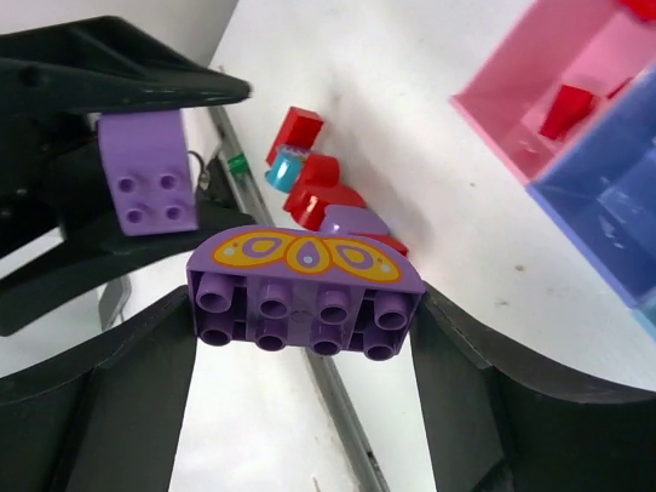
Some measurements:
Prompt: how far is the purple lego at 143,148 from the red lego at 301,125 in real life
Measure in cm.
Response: 28 centimeters

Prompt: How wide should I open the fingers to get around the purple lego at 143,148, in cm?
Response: 3 centimeters

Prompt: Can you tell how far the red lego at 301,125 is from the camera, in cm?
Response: 46 centimeters

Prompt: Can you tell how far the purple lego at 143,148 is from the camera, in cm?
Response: 19 centimeters

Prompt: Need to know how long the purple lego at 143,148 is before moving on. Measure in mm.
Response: 53 millimeters

